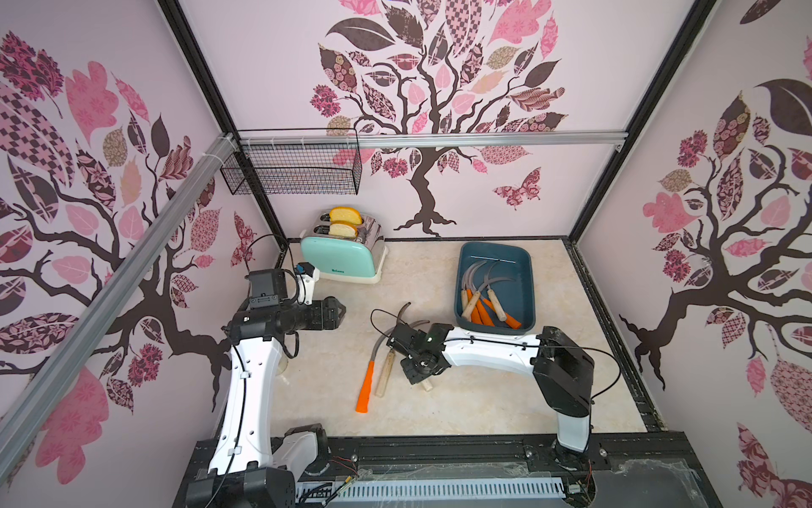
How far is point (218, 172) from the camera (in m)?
0.83
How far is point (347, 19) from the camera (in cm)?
72.7
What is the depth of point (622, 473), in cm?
73.0
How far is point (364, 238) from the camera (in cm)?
104.8
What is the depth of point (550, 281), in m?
1.11
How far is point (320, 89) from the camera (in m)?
0.85
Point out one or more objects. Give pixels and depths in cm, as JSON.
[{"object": "wooden handle sickle", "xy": [464, 291], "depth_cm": 105.4}, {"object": "white vented cable duct", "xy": [386, 490], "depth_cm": 71.7}, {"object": "pale bread slice", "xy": [343, 228], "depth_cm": 99.3}, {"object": "black wire basket", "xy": [247, 170], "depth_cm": 99.8}, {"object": "yellow bread slice", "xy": [337, 213], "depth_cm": 102.8}]
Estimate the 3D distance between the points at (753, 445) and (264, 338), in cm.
97.1
